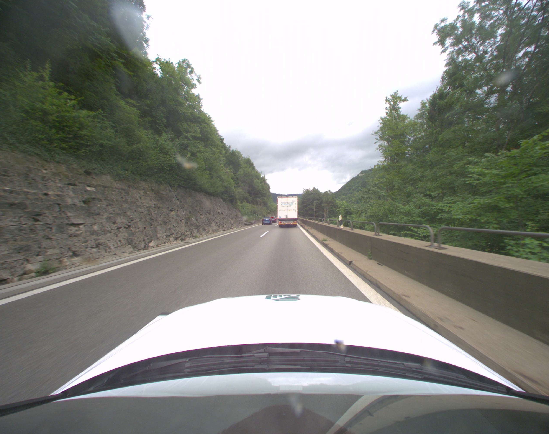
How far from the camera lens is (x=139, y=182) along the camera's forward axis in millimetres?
11628

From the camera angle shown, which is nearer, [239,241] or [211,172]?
[239,241]

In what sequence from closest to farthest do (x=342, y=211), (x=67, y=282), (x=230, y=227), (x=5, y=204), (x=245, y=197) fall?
1. (x=67, y=282)
2. (x=5, y=204)
3. (x=230, y=227)
4. (x=342, y=211)
5. (x=245, y=197)

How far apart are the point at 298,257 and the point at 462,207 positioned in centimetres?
741

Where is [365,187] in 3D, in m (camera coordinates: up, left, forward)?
(3.50, -10.90, 24.88)

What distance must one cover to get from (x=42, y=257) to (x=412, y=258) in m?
9.44

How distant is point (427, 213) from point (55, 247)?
17.9m

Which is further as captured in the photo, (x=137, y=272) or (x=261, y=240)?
(x=261, y=240)

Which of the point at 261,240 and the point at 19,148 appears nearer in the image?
the point at 19,148

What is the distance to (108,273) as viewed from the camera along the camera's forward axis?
19.7 feet

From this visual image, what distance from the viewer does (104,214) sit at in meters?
8.59

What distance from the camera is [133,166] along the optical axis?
11516 millimetres

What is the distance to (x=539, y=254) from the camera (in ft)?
18.8

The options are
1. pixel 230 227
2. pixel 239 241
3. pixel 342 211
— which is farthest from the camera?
pixel 342 211

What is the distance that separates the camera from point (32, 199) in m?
6.36

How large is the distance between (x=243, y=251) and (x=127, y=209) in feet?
19.2

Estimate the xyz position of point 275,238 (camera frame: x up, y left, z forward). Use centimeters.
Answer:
(-144, -9, 1411)

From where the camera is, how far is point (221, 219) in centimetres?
2289

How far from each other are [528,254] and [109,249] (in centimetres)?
1392

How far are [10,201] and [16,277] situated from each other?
81.1 inches

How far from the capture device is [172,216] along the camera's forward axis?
13.5 m

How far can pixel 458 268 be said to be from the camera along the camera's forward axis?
3094 mm

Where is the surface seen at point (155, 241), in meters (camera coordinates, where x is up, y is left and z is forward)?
(-1.23, 6.08, 10.98)
